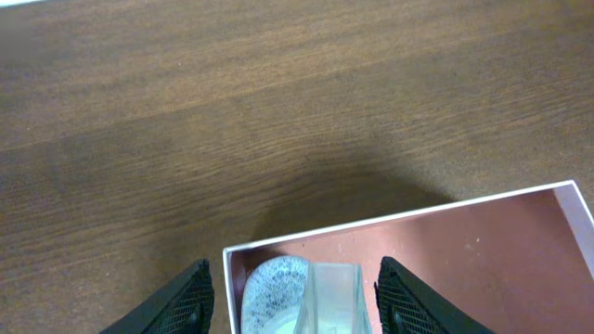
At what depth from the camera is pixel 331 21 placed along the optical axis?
0.300 m

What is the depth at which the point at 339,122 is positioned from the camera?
0.883ft

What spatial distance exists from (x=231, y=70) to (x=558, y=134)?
12.20 inches

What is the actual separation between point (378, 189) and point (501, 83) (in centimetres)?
16.9

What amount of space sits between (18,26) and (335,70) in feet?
0.981

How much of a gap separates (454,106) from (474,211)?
0.100 metres

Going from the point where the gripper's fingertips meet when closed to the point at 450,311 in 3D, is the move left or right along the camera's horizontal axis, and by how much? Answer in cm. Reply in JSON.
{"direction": "right", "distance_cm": 3.3}

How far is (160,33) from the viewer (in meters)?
0.285

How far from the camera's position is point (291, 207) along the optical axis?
24.4cm

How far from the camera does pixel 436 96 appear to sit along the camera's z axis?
282 mm

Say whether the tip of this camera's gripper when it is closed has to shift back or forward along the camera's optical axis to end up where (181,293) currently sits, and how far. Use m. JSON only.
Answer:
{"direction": "back", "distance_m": 0.024}

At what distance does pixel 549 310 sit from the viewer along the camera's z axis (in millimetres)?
204

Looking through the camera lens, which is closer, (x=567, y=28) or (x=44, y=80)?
(x=44, y=80)

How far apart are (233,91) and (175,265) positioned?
0.504 ft

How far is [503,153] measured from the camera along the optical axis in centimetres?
26.9

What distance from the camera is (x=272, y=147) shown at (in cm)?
25.8

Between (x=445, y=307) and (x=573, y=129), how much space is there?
1.056 feet

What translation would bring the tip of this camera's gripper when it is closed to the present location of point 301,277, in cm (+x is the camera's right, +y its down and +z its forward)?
(0.2, 1.4, 3.4)

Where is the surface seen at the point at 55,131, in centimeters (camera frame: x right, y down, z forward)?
(-20.5, -3.1, 25.2)

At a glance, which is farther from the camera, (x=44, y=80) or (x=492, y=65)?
(x=492, y=65)

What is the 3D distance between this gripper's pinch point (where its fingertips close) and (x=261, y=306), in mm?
38

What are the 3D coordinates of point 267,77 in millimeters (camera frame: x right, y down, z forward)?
(-28, -83, 278)

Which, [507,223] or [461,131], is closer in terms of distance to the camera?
[507,223]

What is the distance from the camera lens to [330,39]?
0.964 feet

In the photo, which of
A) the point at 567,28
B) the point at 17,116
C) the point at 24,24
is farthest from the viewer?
the point at 567,28

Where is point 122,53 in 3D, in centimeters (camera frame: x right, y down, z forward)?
(-16.3, -10.6, 27.7)

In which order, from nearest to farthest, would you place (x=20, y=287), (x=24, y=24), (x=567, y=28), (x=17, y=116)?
(x=20, y=287), (x=17, y=116), (x=24, y=24), (x=567, y=28)
